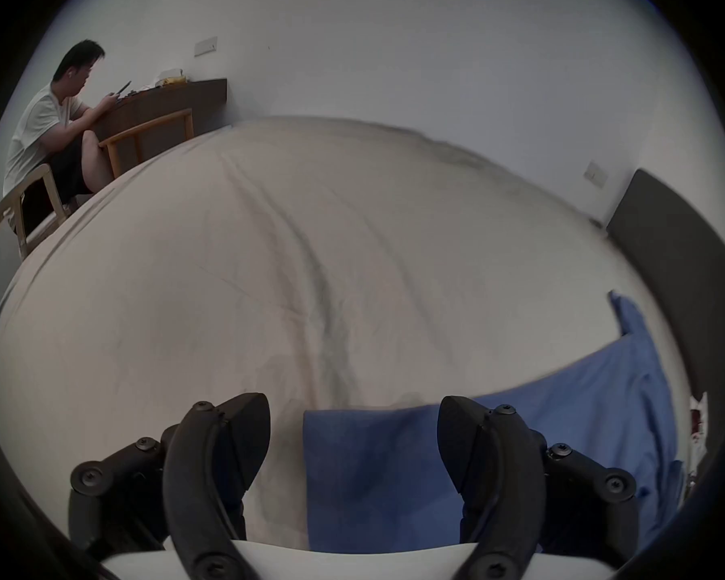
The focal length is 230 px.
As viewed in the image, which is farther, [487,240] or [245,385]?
[487,240]

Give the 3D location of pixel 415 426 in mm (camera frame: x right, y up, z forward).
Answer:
(32, -81, 120)

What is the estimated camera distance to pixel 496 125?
73.3 cm

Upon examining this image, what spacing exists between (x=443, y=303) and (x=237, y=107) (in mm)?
1389

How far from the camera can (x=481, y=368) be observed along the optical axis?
0.475 feet

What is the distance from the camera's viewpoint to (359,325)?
0.154 metres

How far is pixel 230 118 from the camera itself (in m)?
0.889

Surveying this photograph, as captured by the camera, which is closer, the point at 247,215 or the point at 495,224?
the point at 247,215

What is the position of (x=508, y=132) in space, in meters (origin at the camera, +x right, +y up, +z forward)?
(0.657, 0.705, 0.737)

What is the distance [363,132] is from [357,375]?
0.799m

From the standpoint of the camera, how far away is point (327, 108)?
0.836 m

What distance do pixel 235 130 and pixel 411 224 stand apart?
2.406ft

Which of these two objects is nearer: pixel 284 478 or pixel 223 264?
pixel 284 478

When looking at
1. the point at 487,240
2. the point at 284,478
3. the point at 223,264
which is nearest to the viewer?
the point at 284,478

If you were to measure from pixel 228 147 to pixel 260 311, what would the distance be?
521mm

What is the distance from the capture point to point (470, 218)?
1.037ft

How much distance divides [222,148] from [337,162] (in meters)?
0.306

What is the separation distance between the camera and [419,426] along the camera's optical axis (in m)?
0.120

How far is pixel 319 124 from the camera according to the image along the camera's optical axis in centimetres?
70.1

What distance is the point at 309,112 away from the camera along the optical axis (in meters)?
0.860

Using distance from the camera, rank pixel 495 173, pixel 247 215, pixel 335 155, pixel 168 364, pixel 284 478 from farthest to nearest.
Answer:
1. pixel 495 173
2. pixel 335 155
3. pixel 247 215
4. pixel 168 364
5. pixel 284 478

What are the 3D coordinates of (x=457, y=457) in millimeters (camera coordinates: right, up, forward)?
(39, -67, 72)

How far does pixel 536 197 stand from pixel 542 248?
0.448 meters
